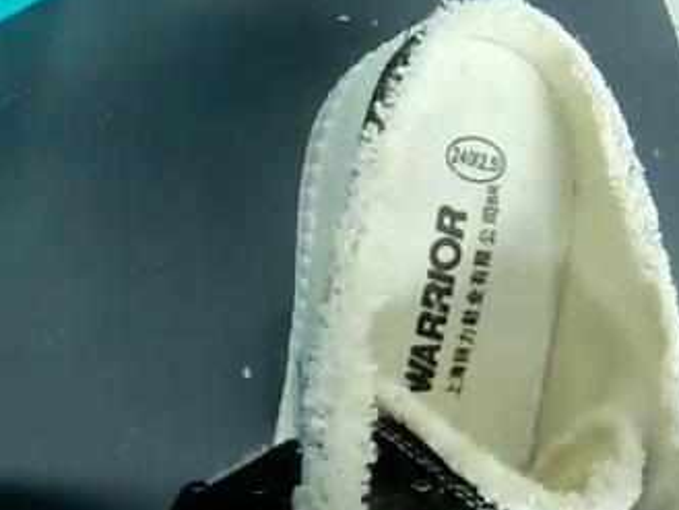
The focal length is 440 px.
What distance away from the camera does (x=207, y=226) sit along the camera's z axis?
0.21 m

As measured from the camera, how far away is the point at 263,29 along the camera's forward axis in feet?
0.67

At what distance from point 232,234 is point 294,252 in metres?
0.03

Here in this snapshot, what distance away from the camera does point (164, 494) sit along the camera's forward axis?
20.8 cm

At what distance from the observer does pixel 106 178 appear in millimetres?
202

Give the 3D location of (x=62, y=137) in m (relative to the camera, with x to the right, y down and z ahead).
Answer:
(-0.150, -0.068, 0.200)

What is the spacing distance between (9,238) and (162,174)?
0.10 metres

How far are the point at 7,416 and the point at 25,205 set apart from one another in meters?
0.13

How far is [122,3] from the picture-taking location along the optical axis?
0.20m

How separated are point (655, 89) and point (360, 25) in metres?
0.20

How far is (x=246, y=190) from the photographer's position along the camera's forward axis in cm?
20.7

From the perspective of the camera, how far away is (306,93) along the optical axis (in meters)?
0.21

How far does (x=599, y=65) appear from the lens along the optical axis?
217mm

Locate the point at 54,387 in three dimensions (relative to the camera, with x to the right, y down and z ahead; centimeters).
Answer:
(-16.2, 7.3, 20.3)
